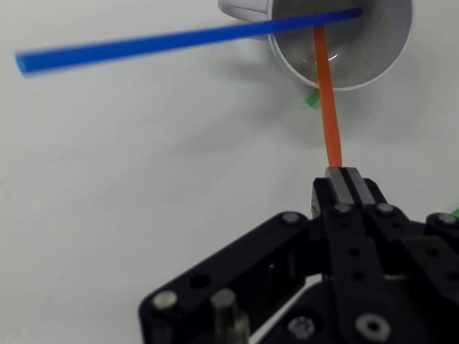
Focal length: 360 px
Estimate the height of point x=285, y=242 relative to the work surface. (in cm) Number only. 23.3
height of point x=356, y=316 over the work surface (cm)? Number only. 27.1
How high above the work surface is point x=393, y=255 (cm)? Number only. 23.6
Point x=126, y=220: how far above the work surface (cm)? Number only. 0.0
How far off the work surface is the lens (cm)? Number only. 33.2
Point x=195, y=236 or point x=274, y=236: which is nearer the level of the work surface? point x=195, y=236
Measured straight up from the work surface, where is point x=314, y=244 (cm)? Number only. 22.4
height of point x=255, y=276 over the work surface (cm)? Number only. 24.3
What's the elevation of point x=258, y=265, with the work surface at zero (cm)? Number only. 24.2
